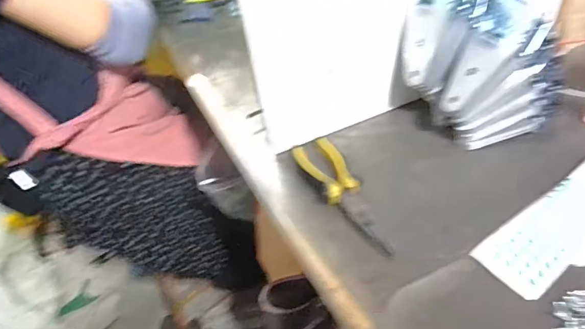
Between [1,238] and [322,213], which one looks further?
[1,238]

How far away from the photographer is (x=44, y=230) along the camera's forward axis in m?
1.50

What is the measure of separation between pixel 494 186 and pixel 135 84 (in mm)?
712

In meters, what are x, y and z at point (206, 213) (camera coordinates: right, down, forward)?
(-0.190, 0.114, 0.930)

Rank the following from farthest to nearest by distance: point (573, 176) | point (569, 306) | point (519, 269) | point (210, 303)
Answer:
1. point (210, 303)
2. point (573, 176)
3. point (519, 269)
4. point (569, 306)

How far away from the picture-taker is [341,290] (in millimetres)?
362

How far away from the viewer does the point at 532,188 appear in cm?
42.9

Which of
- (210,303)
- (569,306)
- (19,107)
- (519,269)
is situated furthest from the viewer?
(210,303)

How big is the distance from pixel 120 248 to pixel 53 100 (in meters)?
0.32

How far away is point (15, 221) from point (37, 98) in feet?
3.38

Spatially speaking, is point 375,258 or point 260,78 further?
point 260,78

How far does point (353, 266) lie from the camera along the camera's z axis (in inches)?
14.98

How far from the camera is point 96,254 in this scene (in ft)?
4.66

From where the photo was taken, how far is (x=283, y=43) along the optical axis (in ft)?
1.54

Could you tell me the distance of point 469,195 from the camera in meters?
0.43

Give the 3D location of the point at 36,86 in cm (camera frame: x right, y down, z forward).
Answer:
(-41.3, -12.4, 72.0)

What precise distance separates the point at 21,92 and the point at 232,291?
760 mm

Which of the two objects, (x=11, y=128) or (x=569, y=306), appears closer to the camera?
(x=569, y=306)

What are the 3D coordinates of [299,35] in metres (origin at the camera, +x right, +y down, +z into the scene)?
(0.011, -0.149, 0.475)

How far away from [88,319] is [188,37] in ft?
2.50

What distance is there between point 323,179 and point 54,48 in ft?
1.76

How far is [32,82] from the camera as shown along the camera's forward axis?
2.345ft

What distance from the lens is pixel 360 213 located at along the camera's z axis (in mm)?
425
